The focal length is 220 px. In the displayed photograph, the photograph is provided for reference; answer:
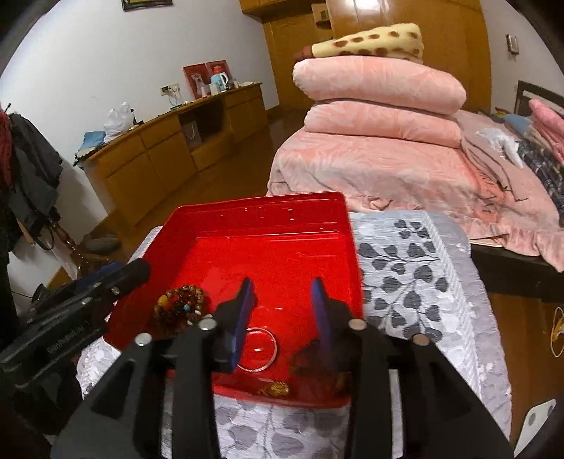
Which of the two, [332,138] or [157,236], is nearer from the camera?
[157,236]

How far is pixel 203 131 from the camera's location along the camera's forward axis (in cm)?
191.3

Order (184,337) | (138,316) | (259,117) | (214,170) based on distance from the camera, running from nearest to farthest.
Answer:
(184,337)
(138,316)
(214,170)
(259,117)

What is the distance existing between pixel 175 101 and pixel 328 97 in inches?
73.79

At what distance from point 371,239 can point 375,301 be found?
0.097 meters

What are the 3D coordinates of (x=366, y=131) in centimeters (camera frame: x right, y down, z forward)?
(30.2, -36.2, 68.5)

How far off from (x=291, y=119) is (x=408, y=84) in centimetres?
256.2

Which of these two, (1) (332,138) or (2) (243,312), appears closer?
(2) (243,312)

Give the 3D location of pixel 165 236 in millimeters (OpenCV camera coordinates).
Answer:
(-166, 6, 275)

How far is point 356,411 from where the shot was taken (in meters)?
0.041

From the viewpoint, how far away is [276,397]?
0.499 feet

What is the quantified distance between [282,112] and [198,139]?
83.09 inches

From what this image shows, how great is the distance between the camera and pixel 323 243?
11.55 inches

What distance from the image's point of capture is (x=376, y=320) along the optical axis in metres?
0.196

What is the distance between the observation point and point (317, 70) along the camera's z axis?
24.05 inches

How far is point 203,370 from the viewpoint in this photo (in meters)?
0.055

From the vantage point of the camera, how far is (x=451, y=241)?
0.244 meters
